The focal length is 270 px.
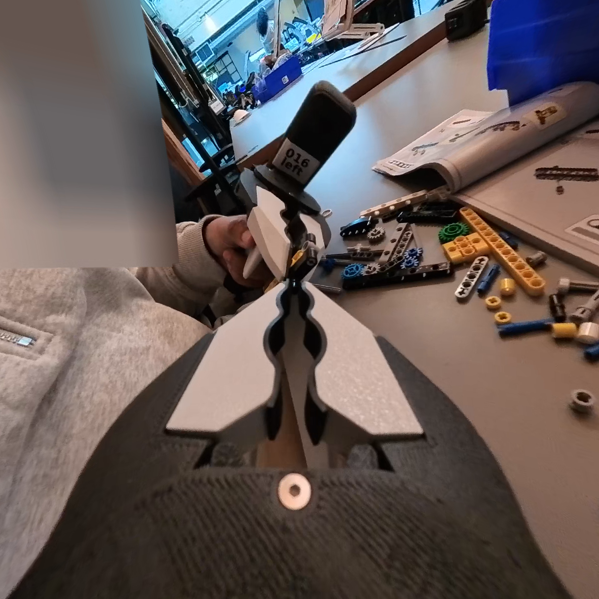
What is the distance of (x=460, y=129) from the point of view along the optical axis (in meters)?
0.331

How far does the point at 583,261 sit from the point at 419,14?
4.716m

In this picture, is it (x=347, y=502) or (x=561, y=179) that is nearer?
(x=347, y=502)

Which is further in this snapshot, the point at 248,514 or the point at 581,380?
the point at 581,380

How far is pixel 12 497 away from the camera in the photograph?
0.129 metres

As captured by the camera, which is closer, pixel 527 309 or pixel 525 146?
pixel 527 309

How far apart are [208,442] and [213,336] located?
0.128 ft

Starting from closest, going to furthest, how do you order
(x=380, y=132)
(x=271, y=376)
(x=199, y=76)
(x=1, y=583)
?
(x=271, y=376)
(x=1, y=583)
(x=380, y=132)
(x=199, y=76)

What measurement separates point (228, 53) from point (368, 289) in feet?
20.244

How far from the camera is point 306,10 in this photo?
4464 mm

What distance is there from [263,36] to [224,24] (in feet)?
2.482

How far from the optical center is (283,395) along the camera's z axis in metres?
0.205

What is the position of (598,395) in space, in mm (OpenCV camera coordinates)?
(132, 43, 119)

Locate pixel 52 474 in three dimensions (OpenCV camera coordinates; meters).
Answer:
(-0.137, 0.098, 0.143)

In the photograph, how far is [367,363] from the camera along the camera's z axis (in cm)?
8.2

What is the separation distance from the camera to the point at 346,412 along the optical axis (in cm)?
6.8

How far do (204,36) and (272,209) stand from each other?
20.818 ft

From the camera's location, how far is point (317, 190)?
43.5 centimetres

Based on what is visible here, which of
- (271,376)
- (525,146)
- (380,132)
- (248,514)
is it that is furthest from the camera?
(380,132)

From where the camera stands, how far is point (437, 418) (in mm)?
67

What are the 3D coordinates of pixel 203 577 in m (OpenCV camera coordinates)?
(-0.015, 0.042, 0.039)

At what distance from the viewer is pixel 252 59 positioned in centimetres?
443.6

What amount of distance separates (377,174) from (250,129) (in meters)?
0.976
